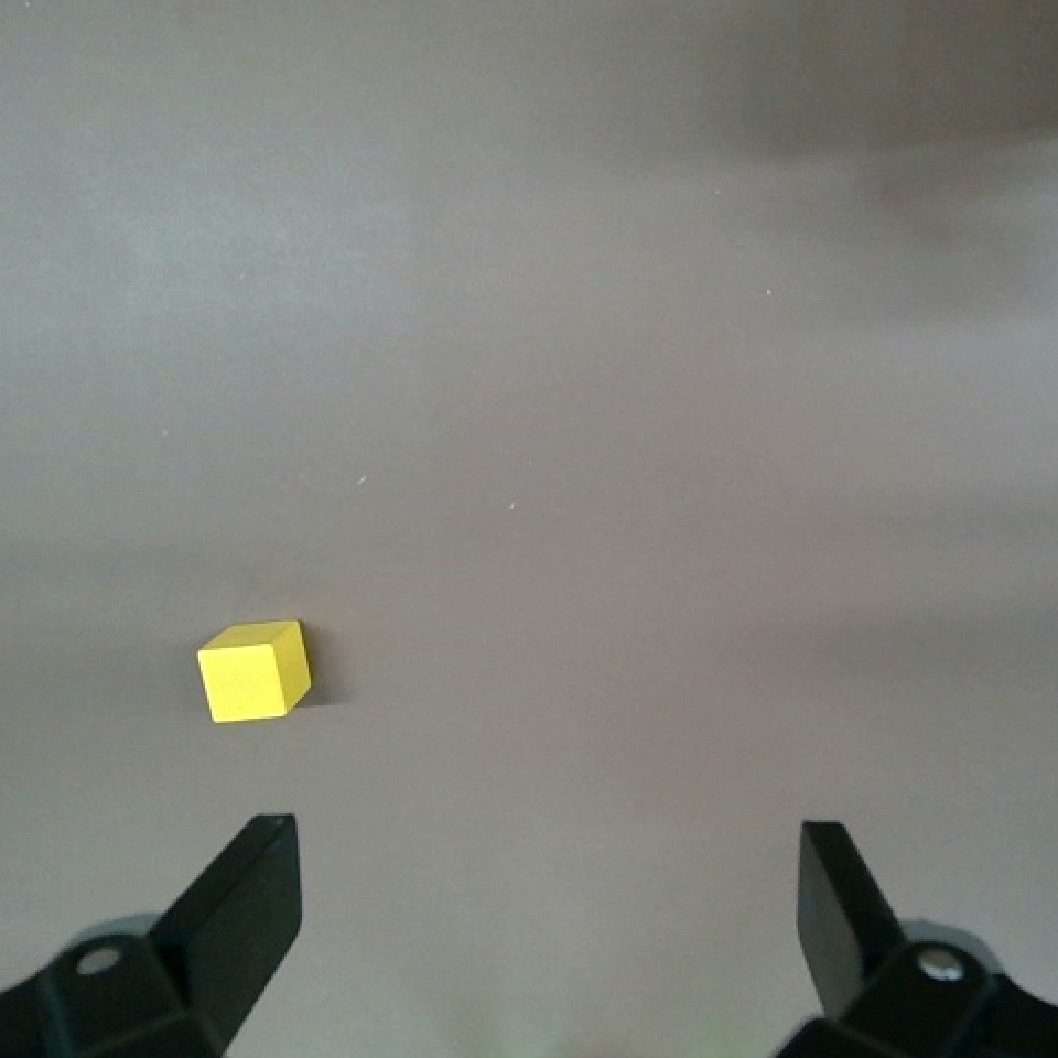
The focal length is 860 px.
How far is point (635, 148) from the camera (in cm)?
50.5
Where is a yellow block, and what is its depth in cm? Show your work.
Position in the image: (252, 673)
Edges: (201, 677), (309, 665)
Size in pixels = sqrt((309 - 201)^2 + (677 - 665)^2) = 109 px
Physical size ≈ 6.6 cm
Distance from the camera = focal length * physical size / size in pixels = 860 * 6.6 / 109 = 52.1 cm
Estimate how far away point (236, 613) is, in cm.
57.8
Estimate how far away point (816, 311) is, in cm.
52.5
